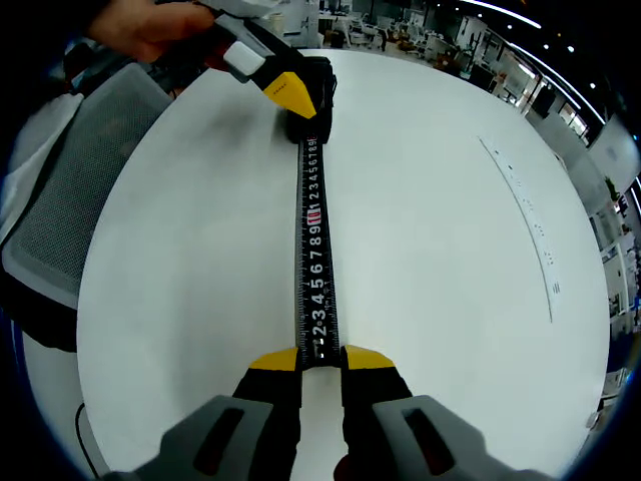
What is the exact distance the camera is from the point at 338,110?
0.798ft

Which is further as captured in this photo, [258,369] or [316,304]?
[316,304]

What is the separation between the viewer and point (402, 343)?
133mm

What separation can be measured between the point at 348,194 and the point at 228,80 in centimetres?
39.0

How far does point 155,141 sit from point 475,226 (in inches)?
17.43

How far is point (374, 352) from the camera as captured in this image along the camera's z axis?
0.310 feet

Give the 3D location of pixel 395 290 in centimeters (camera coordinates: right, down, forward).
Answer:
(5.3, 3.2, 14.9)

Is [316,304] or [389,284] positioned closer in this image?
[316,304]

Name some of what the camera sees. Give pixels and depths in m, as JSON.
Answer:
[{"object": "narrow black steel tape blade", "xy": [317, 251], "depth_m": 0.142}]

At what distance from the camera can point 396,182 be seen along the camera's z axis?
7.56 inches

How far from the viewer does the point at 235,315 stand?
136mm

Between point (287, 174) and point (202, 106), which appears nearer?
point (287, 174)

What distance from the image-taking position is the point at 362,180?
190 mm

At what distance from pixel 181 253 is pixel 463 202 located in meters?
0.279

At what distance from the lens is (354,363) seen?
0.086m

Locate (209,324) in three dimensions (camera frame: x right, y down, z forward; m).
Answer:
(-0.083, 0.056, 0.131)

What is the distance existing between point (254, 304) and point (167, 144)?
0.866ft

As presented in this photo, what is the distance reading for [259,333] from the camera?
0.433 ft
